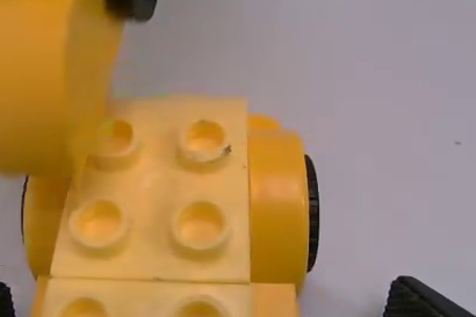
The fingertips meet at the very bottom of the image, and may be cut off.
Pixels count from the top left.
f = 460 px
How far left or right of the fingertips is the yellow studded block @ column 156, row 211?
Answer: left: 0.7 cm
